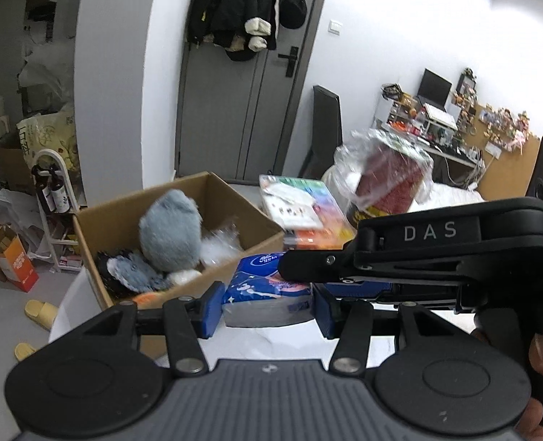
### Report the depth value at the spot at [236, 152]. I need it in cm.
186.2 cm

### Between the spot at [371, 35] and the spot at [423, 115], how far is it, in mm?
673 mm

